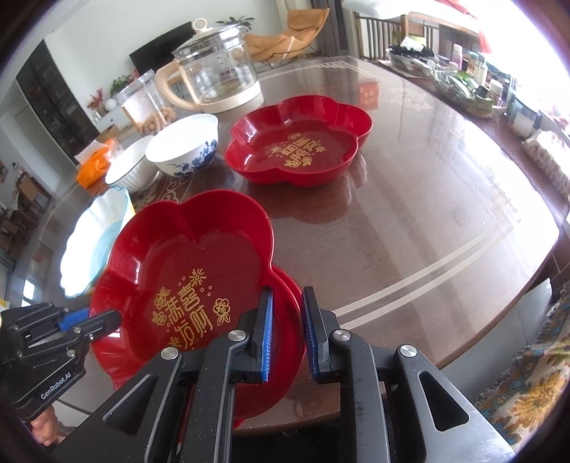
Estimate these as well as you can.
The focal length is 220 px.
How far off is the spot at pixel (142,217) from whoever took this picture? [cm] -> 16.7 cm
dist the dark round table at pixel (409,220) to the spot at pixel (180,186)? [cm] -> 29.9 cm
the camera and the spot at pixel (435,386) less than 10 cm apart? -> yes
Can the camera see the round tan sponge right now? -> no
